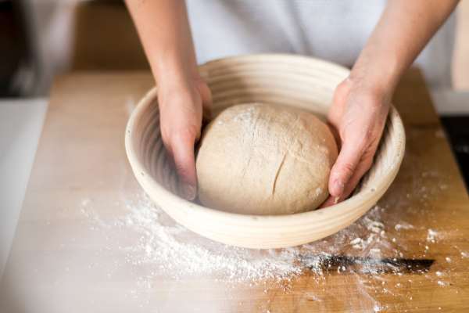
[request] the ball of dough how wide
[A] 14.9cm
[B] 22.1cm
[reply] A
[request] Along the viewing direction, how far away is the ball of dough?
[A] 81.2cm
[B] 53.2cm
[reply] A
